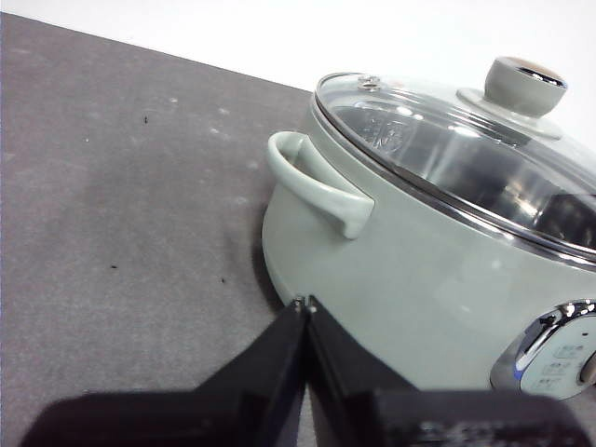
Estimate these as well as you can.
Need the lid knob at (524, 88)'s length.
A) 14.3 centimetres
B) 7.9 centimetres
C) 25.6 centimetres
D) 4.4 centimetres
D)

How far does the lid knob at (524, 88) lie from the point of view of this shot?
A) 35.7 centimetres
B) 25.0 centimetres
B)

